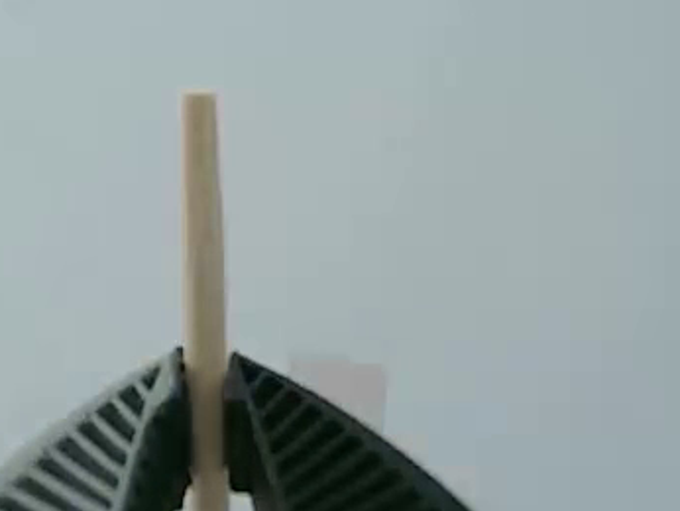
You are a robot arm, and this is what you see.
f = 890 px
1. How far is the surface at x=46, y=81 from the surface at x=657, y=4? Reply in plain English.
It comes to 296 mm.
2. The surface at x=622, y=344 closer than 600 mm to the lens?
Yes.
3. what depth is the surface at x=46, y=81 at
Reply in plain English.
398 mm.
